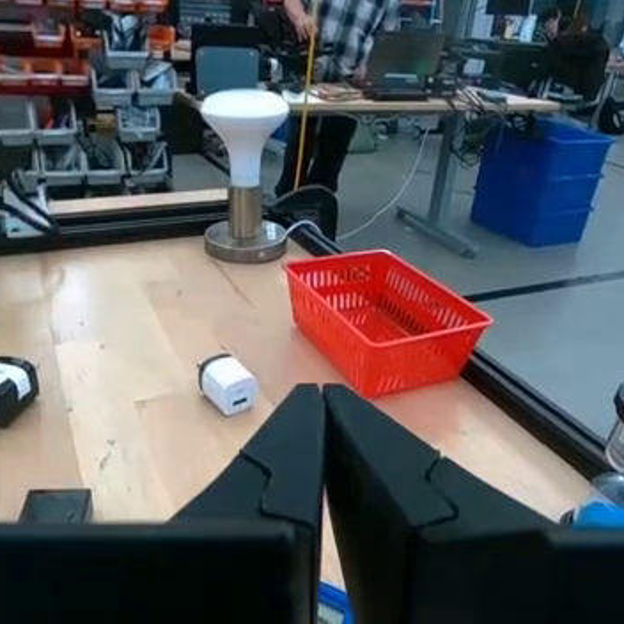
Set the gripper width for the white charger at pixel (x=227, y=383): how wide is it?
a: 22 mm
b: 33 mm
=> b
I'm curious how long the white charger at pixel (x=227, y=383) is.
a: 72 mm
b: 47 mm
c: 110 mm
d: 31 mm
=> b
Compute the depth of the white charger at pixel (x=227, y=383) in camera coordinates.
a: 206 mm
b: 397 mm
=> b
